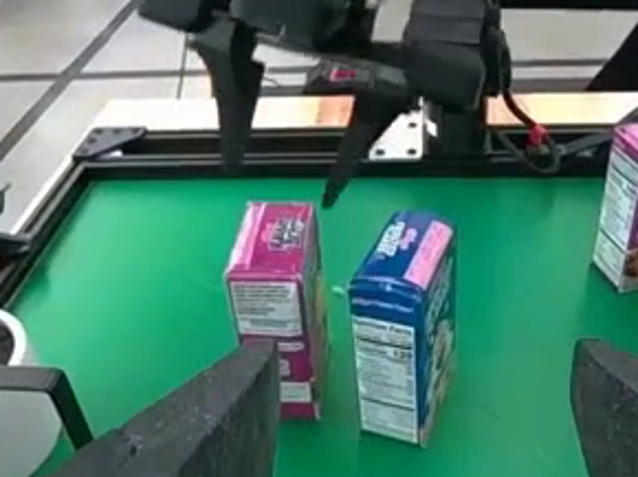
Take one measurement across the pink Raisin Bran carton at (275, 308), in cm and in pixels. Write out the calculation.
Physical span ≈ 13.2 cm
Edges: (266, 203), (286, 416)
Span in the image = √((286 − 266)² + (416 − 203)²) = 214 px
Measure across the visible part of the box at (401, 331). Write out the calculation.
Physical span ≈ 13.6 cm
Edges: (401, 212), (401, 438)
Span in the image = 438 − 212 = 226 px
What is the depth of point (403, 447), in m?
0.433
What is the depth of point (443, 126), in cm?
66.7
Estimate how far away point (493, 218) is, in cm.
61.8
